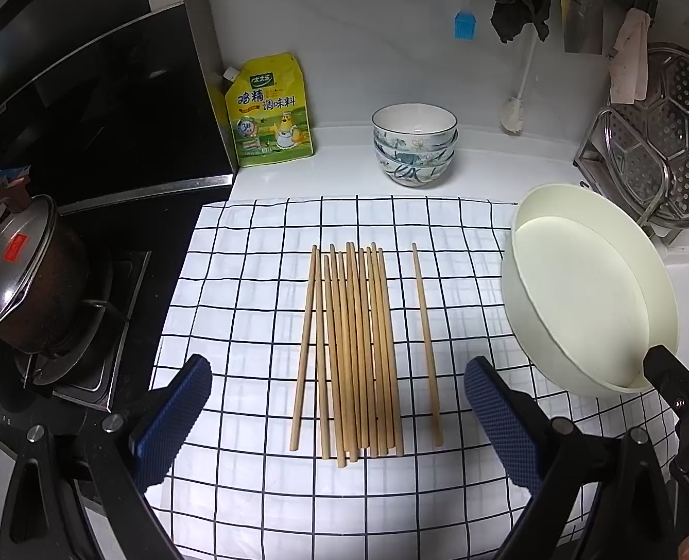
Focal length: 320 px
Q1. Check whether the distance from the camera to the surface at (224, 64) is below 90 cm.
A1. Yep

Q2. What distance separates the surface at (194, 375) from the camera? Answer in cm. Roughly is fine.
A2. 9 cm

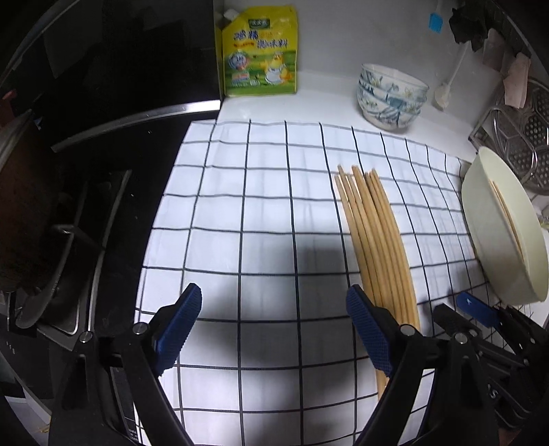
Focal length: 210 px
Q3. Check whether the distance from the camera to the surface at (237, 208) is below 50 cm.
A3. Yep

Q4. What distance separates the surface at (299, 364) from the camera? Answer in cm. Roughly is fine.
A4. 14 cm

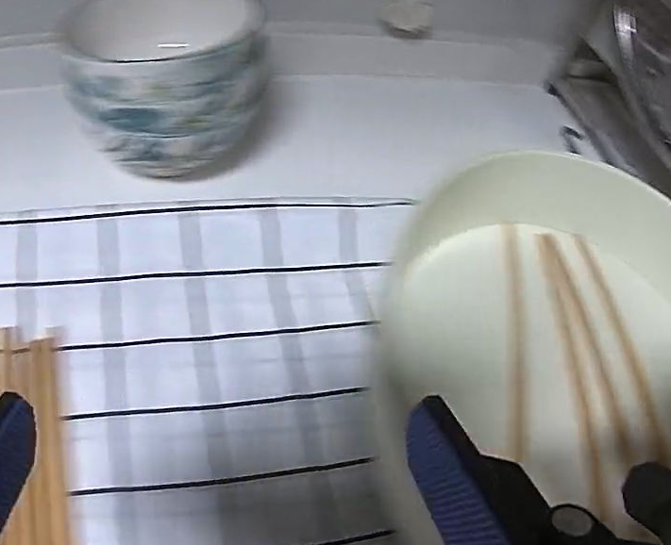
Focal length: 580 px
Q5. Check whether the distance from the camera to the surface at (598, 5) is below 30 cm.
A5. Nope

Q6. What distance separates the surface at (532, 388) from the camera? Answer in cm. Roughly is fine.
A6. 30 cm

